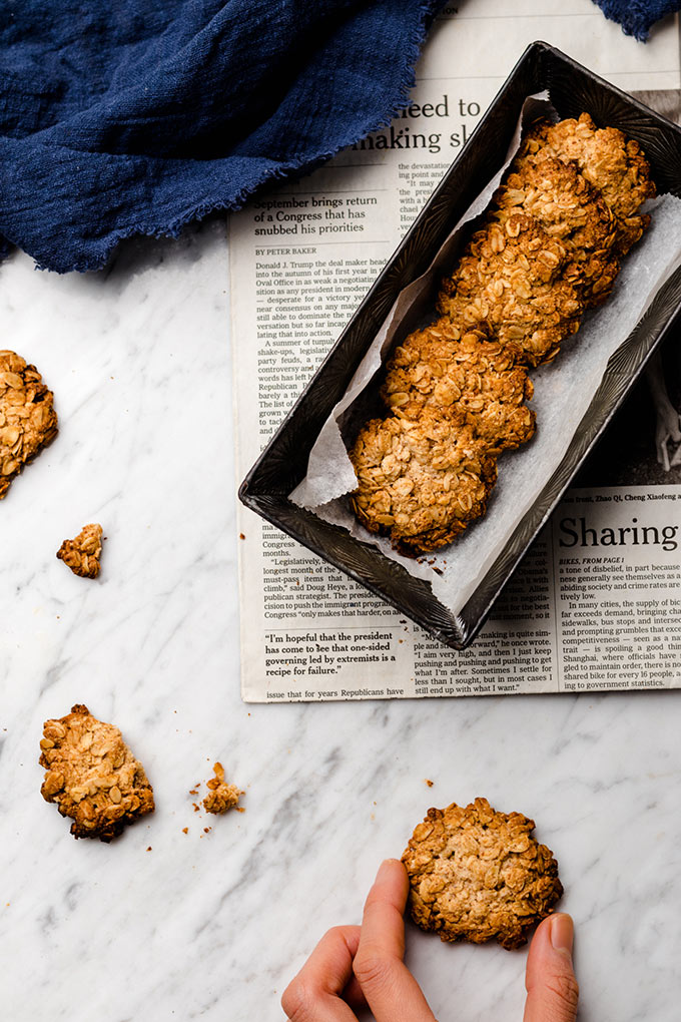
the spot at (258,672) distance to camera:
411 mm
lens-to-oatmeal cookie at (480,876) distance:
393 mm
the spot at (484,804) distance from viewpoint:
405 mm
distance from camera to the stack of oatmeal cookie at (500,331):
382 mm
the spot at (495,810) distance from lens:
410 mm
